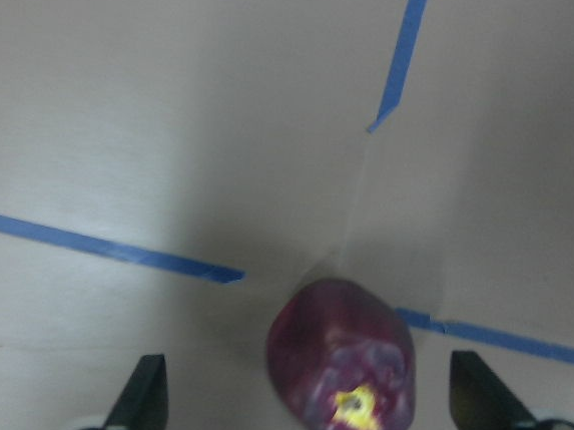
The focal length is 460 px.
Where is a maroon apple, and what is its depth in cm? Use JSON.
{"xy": [341, 358], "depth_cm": 19.8}
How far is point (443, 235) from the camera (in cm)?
26.5
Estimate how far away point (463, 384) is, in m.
0.135
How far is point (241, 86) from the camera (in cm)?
25.7
